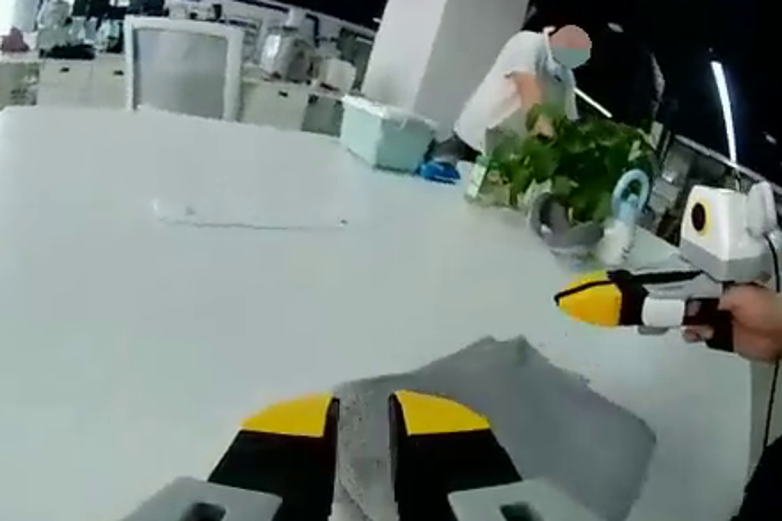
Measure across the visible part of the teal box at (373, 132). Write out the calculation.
Real span ~ 22.9 cm
Edge pixels: (342, 122), (427, 151)
Apparent span = sqrt((427 - 342)**2 + (151 - 122)**2) = 90 px
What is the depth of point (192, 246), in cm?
33.5
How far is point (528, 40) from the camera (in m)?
1.259
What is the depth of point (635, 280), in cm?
24.3
